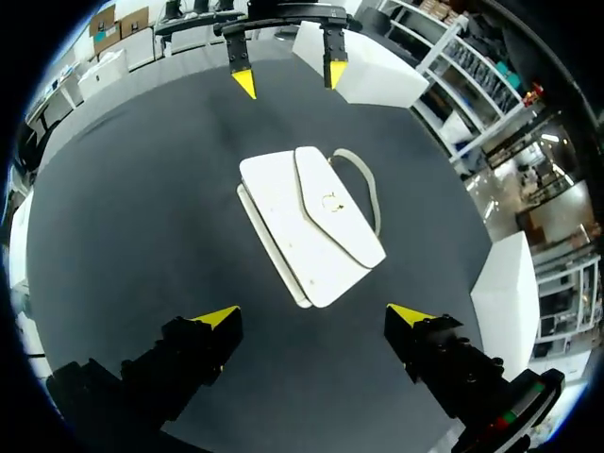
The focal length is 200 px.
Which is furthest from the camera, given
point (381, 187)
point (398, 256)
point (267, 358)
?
point (381, 187)

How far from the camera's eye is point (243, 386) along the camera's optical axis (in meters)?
0.190

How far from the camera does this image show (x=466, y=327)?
339 millimetres

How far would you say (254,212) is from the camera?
0.864 feet

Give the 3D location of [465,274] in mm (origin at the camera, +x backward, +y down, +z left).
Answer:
(-386, 101, -385)

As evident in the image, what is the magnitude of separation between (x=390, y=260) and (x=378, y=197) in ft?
0.388

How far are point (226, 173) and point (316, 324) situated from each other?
0.257m

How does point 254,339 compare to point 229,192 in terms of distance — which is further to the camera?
point 229,192

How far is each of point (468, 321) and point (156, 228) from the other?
0.660 m

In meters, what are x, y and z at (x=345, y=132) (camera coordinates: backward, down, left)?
(-0.391, -0.221, -0.073)

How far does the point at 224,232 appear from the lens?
0.250 m

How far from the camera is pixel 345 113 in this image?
419 mm

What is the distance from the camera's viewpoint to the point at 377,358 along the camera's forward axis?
0.257 m

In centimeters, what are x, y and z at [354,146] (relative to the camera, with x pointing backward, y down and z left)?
(-38.3, -18.2, -8.7)

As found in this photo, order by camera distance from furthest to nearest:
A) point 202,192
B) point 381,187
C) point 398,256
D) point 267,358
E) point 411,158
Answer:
point 411,158 > point 381,187 > point 398,256 > point 202,192 > point 267,358

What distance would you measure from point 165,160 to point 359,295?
381 millimetres

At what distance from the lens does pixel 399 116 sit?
51.3 centimetres

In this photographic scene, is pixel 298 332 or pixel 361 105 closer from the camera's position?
pixel 298 332

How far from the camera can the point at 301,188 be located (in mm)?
244

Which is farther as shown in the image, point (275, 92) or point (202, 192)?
point (275, 92)

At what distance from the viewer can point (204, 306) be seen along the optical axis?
0.696 feet

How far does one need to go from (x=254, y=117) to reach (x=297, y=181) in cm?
20.6

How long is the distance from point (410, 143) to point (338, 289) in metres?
0.471
